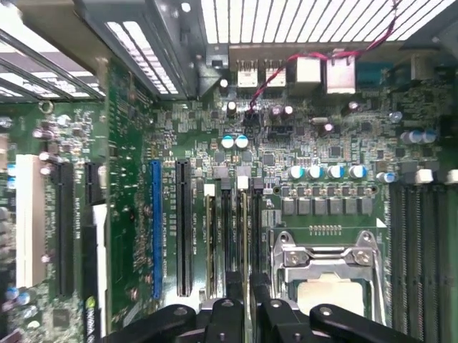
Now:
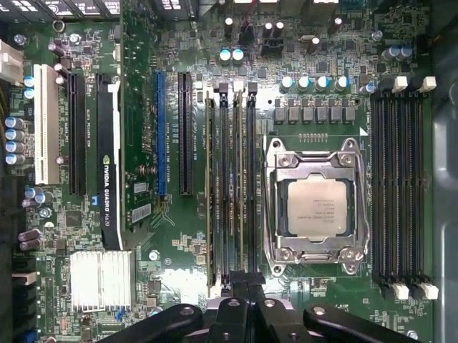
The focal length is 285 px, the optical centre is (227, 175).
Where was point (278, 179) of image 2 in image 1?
[287, 279]
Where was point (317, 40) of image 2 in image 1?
[330, 126]
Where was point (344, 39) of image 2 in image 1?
[359, 121]
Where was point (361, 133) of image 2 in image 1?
[379, 225]
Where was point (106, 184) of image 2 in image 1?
[91, 330]
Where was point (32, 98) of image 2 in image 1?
[15, 189]
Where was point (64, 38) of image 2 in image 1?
[52, 119]
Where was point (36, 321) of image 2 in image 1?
out of view
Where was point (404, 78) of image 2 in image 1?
[428, 172]
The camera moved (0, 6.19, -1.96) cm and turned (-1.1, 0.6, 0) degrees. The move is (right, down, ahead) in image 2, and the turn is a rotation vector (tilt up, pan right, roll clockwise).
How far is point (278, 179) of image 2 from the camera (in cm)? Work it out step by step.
Same point in image 1: (287, 279)
Lens distortion: small
Without the rotation = (287, 279) rotated by (1.1, -0.6, 0) degrees = (283, 273)
Parallax in y = 273 - 179 = 94 px
Pixels from centre = 273 - 175 = 98 px
Depth = (focal length * move down - pixels from centre * move ahead) / parallax = (285 * 6.19 - 98 * (-1.96)) / 94 = (1764.15 - (-192.08)) / 94 = 1956.23 / 94 = 20.8 cm
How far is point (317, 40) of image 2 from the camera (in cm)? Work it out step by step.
Same point in image 1: (330, 126)
Lens distortion: small
Without the rotation = (330, 126) rotated by (1.1, -0.6, 0) degrees = (327, 121)
Parallax in y = 121 - 40 = 81 px
Pixels from centre = 121 - 175 = -54 px
Depth = (focal length * move down - pixels from centre * move ahead) / parallax = (285 * 6.19 - (-54) * (-1.96)) / 81 = (1764.15 - 105.84) / 81 = 1658.31 / 81 = 20.5 cm
